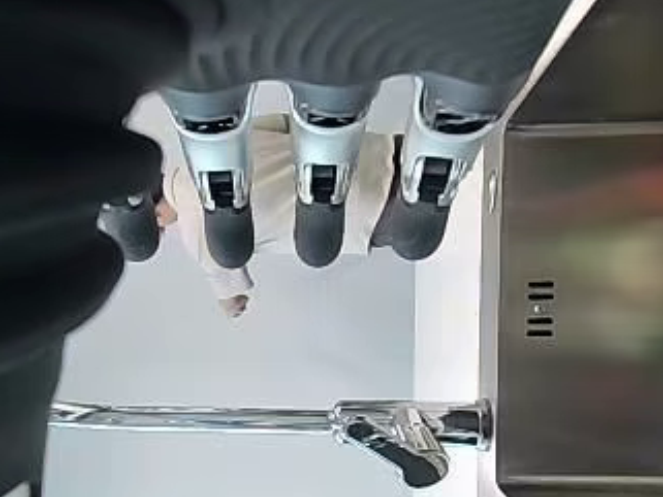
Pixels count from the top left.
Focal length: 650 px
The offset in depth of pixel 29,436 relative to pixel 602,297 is -45.4 cm.
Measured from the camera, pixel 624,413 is 50.9 cm away.
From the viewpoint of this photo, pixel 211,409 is 54.1 cm away.
